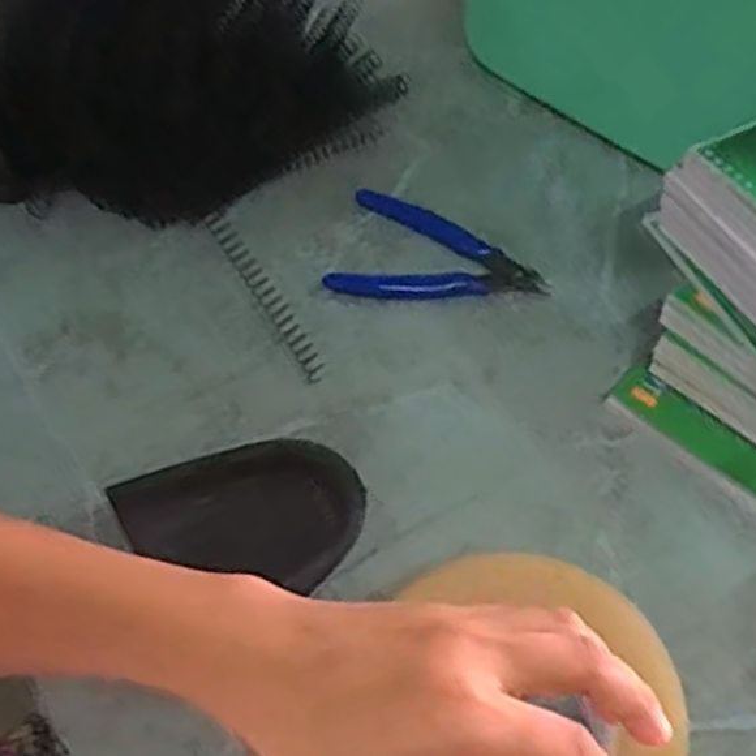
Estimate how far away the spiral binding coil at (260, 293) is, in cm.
56.7
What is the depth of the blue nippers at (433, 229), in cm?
57.1
